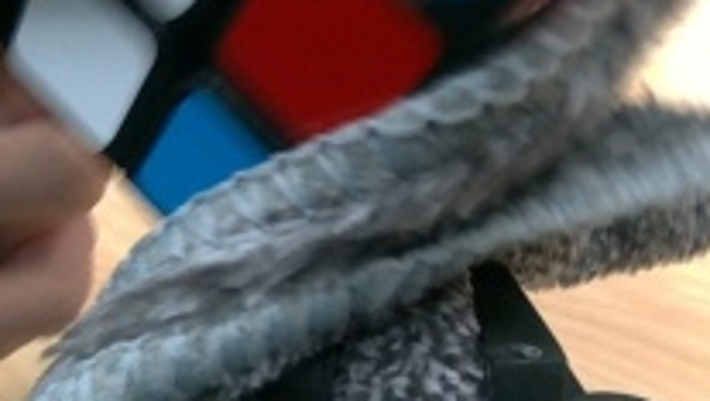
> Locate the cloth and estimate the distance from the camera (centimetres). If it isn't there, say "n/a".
x=396, y=258, 8 cm
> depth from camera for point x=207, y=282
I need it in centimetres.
7 cm
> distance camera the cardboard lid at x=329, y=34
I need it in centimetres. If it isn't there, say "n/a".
n/a
